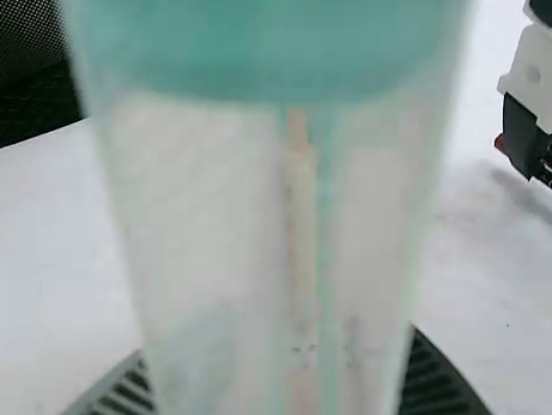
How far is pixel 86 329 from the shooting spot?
0.281m

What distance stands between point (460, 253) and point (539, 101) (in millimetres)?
88

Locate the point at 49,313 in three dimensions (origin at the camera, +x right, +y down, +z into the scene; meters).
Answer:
(-0.123, 0.058, 0.293)

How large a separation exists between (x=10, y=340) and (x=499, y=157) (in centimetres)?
31.1

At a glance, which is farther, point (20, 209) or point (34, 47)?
point (34, 47)

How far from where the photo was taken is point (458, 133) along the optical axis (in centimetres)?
38.2

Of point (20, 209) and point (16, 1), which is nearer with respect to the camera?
point (20, 209)

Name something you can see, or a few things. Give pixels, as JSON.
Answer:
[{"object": "pouch", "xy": [277, 156]}]

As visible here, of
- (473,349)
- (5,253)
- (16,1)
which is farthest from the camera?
(16,1)

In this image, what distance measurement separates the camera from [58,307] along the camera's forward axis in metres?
0.295

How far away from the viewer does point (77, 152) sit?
415 mm

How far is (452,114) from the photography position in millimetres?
390

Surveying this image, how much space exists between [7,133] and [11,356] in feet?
1.461

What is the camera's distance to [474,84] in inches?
16.98

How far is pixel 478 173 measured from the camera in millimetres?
346

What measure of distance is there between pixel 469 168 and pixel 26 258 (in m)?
0.283

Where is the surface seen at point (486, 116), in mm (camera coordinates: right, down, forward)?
(152, -65, 394)

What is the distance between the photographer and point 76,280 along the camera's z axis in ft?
1.017
